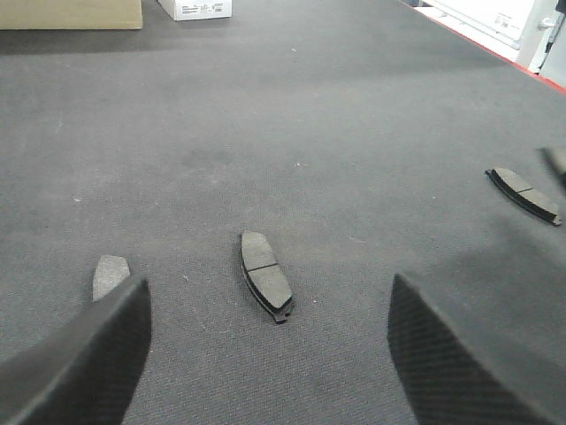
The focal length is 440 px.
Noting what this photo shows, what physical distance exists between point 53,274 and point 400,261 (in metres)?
0.35

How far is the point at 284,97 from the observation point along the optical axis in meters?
0.74

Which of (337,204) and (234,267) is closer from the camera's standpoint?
(234,267)

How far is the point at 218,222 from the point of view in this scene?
489 mm

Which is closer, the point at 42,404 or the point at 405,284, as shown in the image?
the point at 42,404

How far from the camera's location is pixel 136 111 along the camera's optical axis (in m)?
0.67

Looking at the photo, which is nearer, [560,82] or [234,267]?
[234,267]

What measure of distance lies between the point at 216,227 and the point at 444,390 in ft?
1.32

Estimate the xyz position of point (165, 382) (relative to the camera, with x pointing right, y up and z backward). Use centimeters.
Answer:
(-8.3, -14.8, -34.4)

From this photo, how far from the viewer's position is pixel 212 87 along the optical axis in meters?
0.75

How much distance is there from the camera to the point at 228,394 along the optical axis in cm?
34.2

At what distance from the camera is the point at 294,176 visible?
0.57 m

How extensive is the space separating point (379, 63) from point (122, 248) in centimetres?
67.5

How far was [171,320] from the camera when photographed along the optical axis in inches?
15.26

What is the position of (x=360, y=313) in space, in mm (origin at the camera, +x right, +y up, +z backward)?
(83, -113, -410)

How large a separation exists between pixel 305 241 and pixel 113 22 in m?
0.69

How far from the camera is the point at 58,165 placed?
21.49 inches

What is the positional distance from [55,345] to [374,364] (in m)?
0.33

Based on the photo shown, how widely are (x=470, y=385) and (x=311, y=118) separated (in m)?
0.64

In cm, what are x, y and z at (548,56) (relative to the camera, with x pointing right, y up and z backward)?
(58.9, 29.3, -93.0)

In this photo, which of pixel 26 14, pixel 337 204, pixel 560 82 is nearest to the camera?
pixel 337 204

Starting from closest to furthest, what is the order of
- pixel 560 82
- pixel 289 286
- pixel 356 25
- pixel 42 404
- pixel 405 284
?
pixel 42 404 < pixel 405 284 < pixel 289 286 < pixel 560 82 < pixel 356 25

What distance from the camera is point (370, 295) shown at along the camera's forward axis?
0.43m
